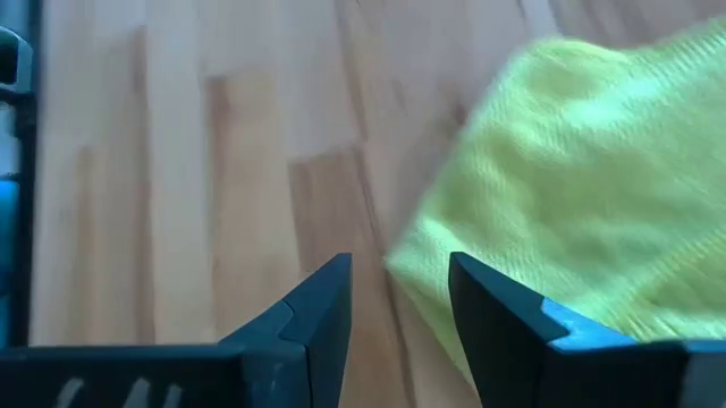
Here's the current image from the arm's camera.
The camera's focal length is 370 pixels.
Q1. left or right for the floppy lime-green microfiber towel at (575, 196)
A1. Right

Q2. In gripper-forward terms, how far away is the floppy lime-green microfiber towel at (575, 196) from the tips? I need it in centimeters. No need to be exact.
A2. Approx. 4 centimeters

